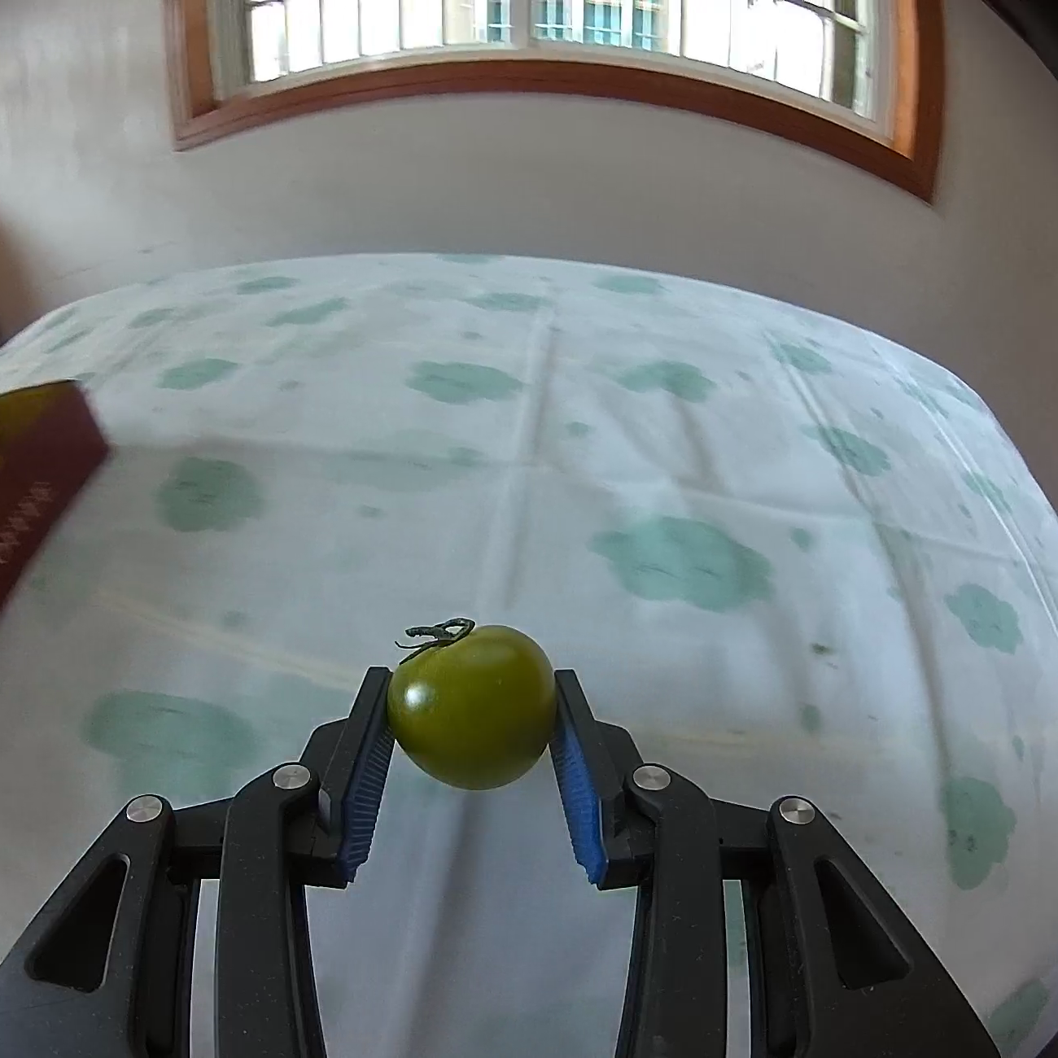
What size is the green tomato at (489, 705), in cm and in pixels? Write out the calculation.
True size ≈ 3.5 cm
Opposite edges: (399, 743), (553, 680)
Apparent size = √((553 − 399)² + (743 − 680)²) = 166 px
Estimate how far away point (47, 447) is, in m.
0.178
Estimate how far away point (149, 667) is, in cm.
14.5
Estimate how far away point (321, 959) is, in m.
0.090
